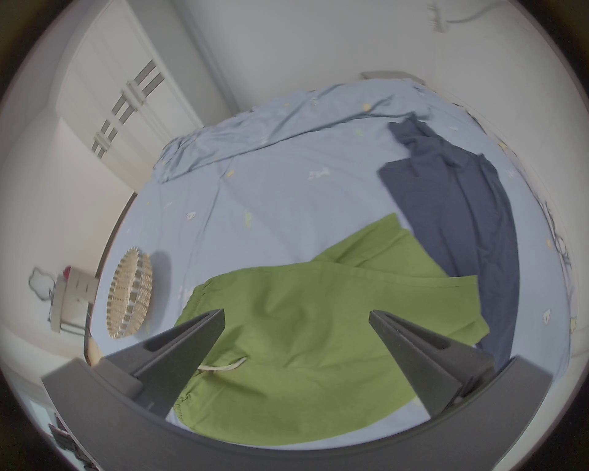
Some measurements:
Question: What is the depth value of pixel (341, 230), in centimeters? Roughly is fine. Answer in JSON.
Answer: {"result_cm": 29}

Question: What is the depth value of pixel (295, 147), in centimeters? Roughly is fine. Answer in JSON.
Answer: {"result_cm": 46}

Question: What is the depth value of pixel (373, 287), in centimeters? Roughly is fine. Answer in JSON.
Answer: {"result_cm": 22}

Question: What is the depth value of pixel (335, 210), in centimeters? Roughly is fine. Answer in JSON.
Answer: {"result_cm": 31}

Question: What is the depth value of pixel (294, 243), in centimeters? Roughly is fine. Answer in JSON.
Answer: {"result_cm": 30}

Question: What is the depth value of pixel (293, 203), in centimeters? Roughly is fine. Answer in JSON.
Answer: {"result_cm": 35}

